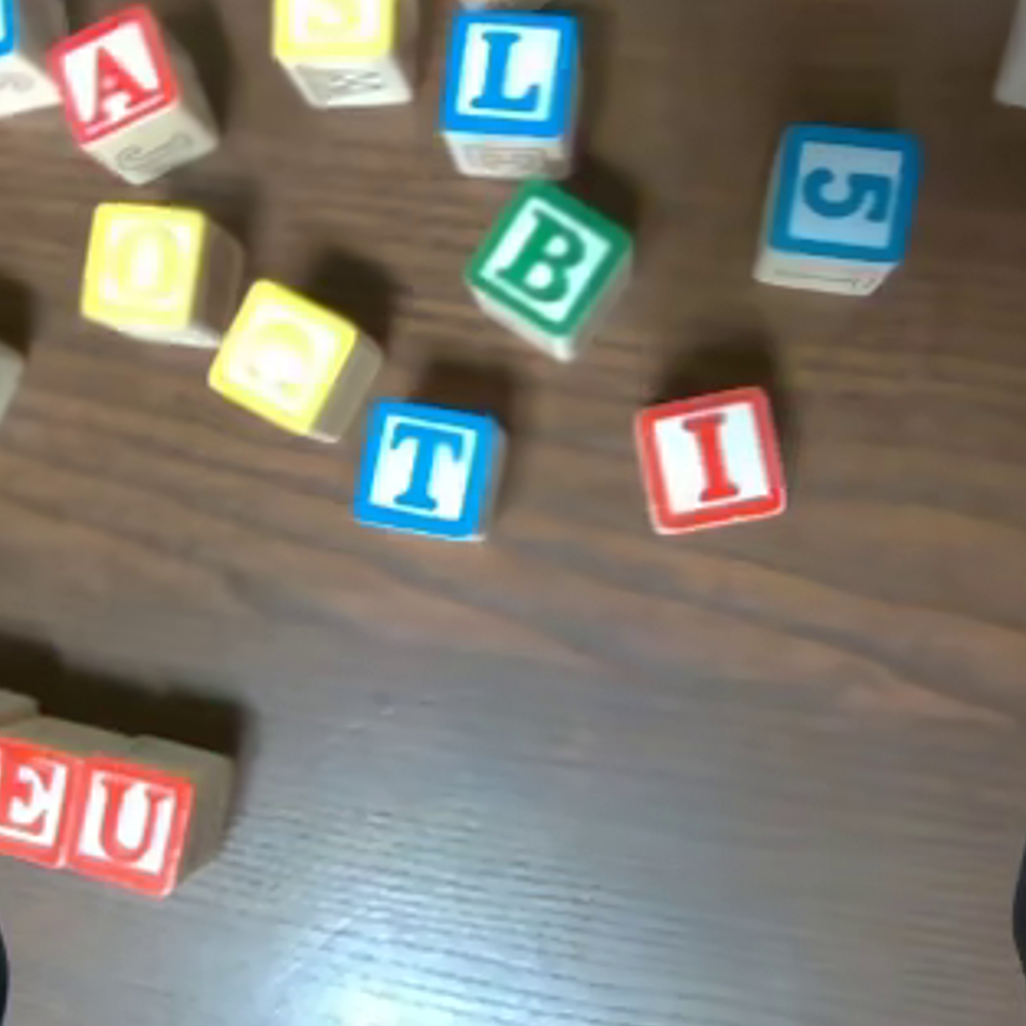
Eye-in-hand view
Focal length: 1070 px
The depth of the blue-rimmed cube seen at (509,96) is 25 cm.
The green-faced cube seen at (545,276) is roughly 3 cm across.
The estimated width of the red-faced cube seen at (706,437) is 3 cm.
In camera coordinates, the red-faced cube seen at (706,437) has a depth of 25 cm.
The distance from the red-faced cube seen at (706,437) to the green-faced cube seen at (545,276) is 5 cm.
